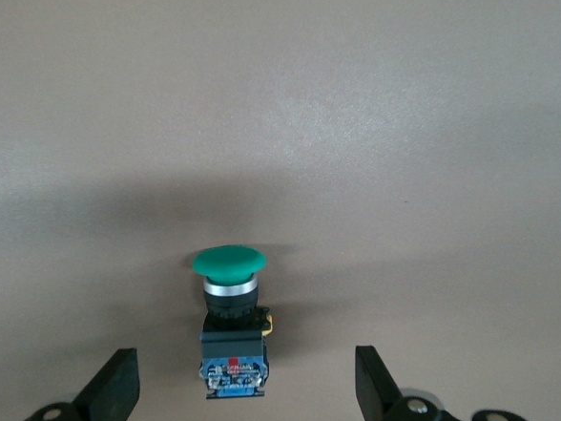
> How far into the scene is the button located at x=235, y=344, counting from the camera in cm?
About 19 centimetres
